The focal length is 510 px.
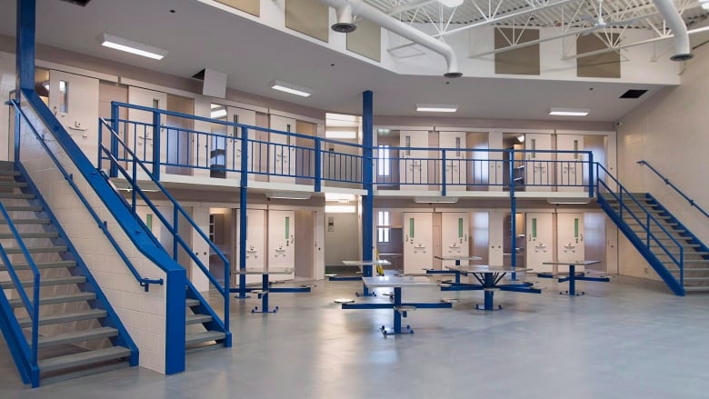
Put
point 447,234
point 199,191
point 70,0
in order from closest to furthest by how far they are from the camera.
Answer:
point 70,0, point 199,191, point 447,234

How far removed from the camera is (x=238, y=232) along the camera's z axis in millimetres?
14312

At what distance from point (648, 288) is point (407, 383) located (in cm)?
1061

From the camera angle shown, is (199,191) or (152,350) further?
(199,191)

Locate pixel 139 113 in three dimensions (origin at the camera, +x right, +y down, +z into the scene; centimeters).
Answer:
(-508, -204, 1198)

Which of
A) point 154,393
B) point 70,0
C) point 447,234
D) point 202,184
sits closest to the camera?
point 154,393

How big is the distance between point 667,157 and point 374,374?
13.4m

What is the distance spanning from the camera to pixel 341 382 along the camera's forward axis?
531cm

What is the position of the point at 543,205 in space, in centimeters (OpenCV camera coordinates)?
(637, 21, 1714)

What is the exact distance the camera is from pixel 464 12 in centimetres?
1341

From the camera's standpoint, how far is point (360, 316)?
9219 mm

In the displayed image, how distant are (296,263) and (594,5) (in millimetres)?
10934

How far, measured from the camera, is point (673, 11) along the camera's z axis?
9.88m

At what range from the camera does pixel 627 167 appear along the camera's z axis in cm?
1686

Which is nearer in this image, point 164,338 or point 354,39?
point 164,338

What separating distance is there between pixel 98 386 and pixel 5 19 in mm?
7468

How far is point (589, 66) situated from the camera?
14.0 meters

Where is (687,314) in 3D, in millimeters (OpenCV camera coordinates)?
(6170, 2138, 9398)

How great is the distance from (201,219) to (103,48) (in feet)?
15.3

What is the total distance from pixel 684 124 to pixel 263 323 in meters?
12.9

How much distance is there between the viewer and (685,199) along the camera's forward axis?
46.7 feet

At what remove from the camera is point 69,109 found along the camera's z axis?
35.3 feet

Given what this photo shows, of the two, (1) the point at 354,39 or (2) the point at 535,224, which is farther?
(2) the point at 535,224
